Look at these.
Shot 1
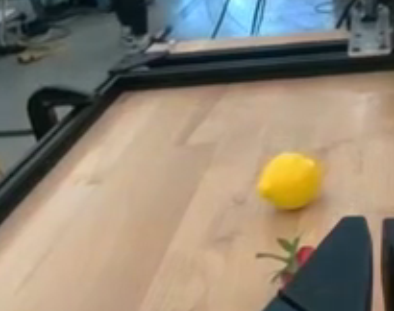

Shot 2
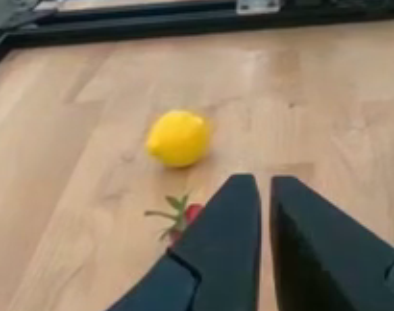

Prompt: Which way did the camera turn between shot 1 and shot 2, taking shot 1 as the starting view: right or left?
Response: Right

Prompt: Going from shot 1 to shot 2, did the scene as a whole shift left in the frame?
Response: Yes

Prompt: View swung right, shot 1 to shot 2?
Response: Yes

